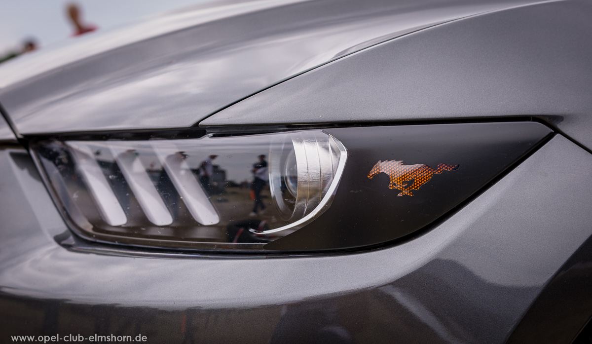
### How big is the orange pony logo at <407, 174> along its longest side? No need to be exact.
9 centimeters

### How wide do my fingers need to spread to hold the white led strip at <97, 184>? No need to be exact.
2 centimeters

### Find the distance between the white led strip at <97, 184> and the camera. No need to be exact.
48 centimeters

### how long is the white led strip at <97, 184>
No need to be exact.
11 centimeters

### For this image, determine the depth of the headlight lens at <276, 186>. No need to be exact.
43 centimeters

